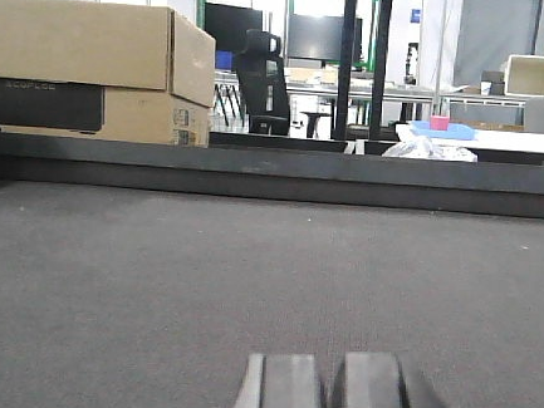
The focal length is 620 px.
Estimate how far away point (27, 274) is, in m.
0.644
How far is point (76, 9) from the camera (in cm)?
98.1
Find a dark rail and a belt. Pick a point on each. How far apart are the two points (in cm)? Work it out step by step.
Dark rail: pixel (354, 181), depth ≈ 98.9 cm
Belt: pixel (114, 314), depth ≈ 56.2 cm
Difference across the image ≈ 28.0 cm
Depth difference = 98.9 - 56.2 = 42.7 cm
Distance = √(difference across the image² + depth difference²) = √(28.0² + 42.7²) = 51.1 cm
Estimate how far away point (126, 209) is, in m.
0.906
